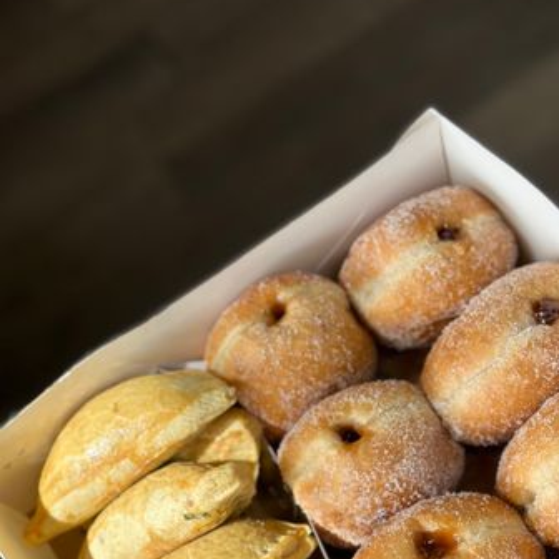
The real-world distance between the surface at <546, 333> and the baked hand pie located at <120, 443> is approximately 19.1 cm.
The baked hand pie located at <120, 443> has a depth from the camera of 68.1 cm.
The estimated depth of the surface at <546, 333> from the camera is 68.3 cm.
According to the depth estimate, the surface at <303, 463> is 68.8 cm from the camera.
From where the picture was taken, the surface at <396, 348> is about 74.3 cm away.
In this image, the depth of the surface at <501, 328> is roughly 68.6 cm.
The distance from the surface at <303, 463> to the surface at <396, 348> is 8.7 cm.
